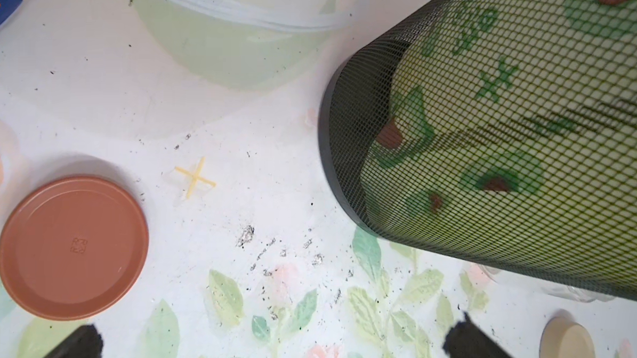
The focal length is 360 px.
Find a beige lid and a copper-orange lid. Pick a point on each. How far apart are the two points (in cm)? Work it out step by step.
Beige lid: pixel (566, 352), depth ≈ 42.1 cm
Copper-orange lid: pixel (72, 250), depth ≈ 21.5 cm
Difference across the image ≈ 49.1 cm
Depth difference = 42.1 - 21.5 = 20.6 cm
Straight-line distance = √(difference across the image² + depth difference²) = √(49.1² + 20.6²) = 53.2 cm
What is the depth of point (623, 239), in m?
0.146
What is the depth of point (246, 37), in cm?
30.5
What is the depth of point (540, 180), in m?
0.162
